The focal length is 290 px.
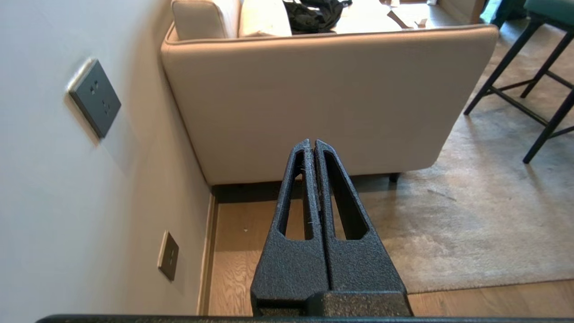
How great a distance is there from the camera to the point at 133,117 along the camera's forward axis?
539 millimetres

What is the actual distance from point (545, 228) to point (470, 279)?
0.403 metres

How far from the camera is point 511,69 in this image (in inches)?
71.08

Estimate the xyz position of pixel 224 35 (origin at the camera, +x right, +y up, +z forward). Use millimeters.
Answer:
(-155, 319, 706)

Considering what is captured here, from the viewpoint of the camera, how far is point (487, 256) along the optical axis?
1.023 meters

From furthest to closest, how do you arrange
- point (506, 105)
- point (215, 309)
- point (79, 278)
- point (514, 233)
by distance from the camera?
point (506, 105)
point (514, 233)
point (215, 309)
point (79, 278)

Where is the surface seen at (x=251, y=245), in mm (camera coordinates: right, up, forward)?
(-134, -287, 1077)

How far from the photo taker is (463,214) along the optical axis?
3.725ft

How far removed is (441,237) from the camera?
3.527ft

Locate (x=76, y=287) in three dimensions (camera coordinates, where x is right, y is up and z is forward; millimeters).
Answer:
(-264, -150, 362)

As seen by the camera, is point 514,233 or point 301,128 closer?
point 301,128

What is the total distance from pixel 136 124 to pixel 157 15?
0.311 meters

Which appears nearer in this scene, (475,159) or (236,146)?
(236,146)

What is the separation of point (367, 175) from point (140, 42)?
0.979 meters

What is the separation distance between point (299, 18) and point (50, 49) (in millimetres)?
1034

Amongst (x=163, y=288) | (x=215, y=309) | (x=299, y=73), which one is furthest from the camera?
(x=215, y=309)

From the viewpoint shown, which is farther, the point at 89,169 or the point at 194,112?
the point at 194,112

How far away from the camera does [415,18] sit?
7.165 feet

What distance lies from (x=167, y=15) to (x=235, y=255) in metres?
0.781

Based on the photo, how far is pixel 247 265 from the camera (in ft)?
3.366

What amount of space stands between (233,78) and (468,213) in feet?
3.330

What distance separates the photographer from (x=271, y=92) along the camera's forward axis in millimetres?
780

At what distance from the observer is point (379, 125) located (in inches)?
35.56
